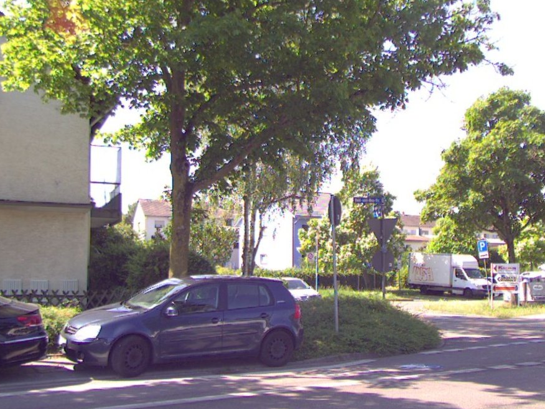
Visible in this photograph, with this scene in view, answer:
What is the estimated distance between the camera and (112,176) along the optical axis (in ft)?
65.6

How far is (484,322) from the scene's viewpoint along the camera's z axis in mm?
17954

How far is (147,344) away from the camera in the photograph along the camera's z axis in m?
9.39

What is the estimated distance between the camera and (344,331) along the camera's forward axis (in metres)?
11.6

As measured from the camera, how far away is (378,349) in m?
12.0

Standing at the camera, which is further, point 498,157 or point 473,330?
point 498,157

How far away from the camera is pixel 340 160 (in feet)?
74.5

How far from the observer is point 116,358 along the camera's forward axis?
356 inches

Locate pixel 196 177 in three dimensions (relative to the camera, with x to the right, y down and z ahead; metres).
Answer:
(-1.64, -0.56, 13.29)

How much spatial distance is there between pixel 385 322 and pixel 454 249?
3462 centimetres

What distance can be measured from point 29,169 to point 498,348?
1346 centimetres

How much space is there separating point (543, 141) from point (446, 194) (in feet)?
15.0

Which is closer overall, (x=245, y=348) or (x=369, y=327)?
(x=245, y=348)

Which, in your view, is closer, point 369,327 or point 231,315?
point 231,315

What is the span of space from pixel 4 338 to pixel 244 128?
8.66 m

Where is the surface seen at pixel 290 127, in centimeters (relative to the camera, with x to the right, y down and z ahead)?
(35, -139, 1182)

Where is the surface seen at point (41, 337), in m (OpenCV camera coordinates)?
(-3.51, 1.94, 9.13)

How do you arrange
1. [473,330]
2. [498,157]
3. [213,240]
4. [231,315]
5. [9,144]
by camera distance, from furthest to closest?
[498,157] > [213,240] > [9,144] > [473,330] > [231,315]

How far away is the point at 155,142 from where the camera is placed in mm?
16018

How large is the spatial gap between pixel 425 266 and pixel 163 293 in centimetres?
4027

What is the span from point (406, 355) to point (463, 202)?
680 inches

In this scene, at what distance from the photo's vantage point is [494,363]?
976 cm

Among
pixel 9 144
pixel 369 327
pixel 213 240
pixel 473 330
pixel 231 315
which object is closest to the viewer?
pixel 231 315
